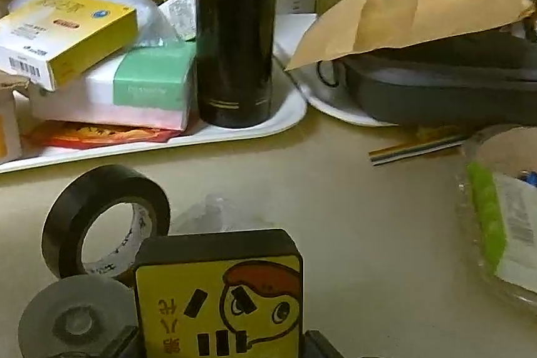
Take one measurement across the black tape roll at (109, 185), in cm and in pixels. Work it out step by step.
Actual size ≈ 6.5 cm
Opposite edges: (64, 277), (143, 176)
Size in pixels = √((143 − 64)² + (277 − 176)²) = 128 px
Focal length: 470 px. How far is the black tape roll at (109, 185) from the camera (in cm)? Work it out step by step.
Depth = focal length × actual size ÷ size in pixels = 470 × 6.5 ÷ 128 = 23.9 cm
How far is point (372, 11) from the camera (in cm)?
33.3
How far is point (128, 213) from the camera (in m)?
0.32
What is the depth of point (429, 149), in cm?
36.5
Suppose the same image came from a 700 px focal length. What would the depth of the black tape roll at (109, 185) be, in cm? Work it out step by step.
Depth = focal length × actual size ÷ size in pixels = 700 × 6.5 ÷ 128 = 35.5 cm
